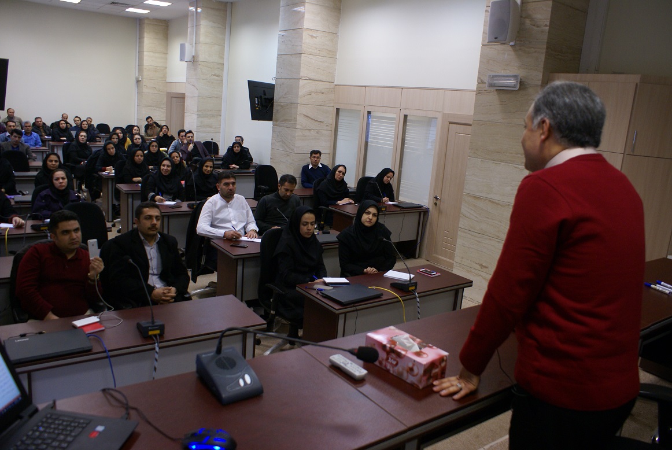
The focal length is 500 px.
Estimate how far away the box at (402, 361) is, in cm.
162.6
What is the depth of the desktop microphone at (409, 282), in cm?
396.0
